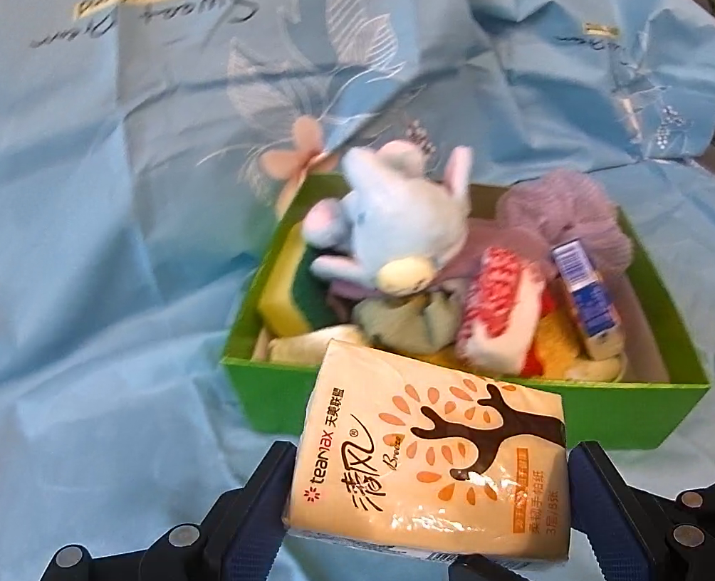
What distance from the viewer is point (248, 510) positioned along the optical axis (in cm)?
8.6

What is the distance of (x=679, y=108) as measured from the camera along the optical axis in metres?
0.554

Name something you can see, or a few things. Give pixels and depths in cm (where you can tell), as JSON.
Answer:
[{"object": "tissue pack", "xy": [435, 457], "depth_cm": 10.1}, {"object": "green box", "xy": [620, 414], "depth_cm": 20.2}, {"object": "pale plush elephant", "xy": [399, 214], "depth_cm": 22.1}, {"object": "blue sheet", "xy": [50, 271]}]

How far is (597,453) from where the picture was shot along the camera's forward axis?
0.305 ft

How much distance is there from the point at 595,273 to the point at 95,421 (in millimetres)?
361

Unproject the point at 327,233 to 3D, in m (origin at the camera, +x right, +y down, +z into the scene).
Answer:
(-0.019, -0.035, 0.270)

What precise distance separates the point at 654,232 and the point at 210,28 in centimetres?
49.8

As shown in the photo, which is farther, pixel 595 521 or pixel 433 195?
pixel 433 195

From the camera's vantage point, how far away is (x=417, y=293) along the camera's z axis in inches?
9.96

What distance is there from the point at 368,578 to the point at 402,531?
0.442 feet

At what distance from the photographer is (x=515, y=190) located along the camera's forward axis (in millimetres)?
313

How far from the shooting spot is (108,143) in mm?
248

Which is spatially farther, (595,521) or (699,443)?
(699,443)

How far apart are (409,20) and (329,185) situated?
159mm

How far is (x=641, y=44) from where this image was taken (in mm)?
473

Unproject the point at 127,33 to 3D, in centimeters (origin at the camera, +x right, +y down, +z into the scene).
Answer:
(-16.7, -17.7, 23.5)

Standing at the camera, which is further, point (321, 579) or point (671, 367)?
point (671, 367)

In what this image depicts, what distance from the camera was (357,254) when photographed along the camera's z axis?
0.834 feet
